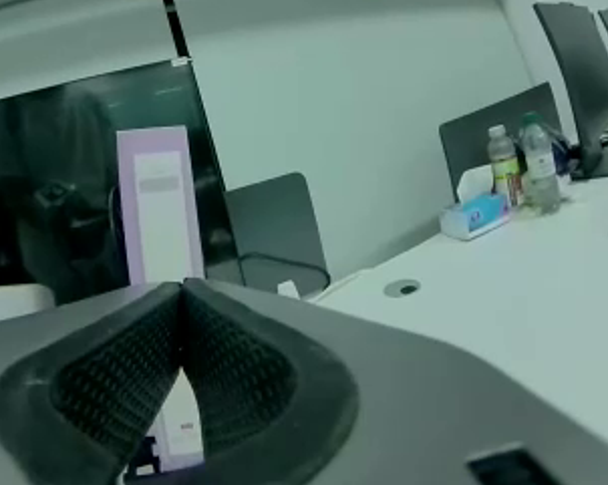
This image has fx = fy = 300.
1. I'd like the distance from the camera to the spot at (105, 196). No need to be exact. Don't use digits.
thirteen inches
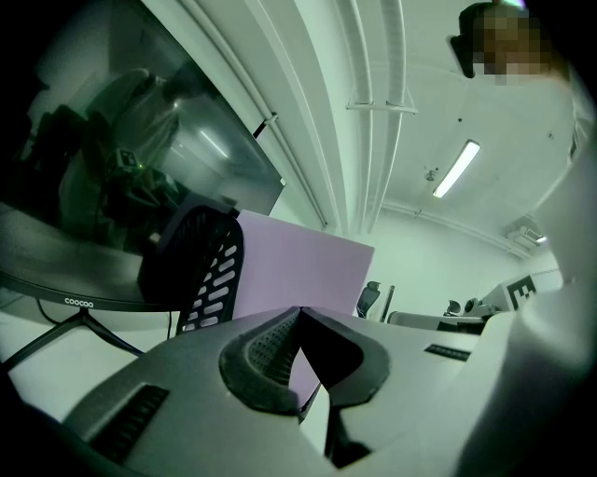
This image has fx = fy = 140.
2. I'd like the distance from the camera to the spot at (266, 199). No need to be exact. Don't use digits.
thirteen inches
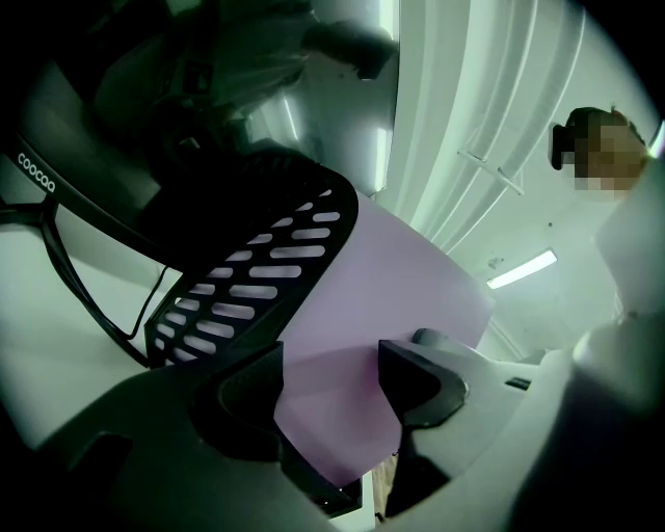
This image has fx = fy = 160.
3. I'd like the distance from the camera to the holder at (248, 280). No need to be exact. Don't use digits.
five inches
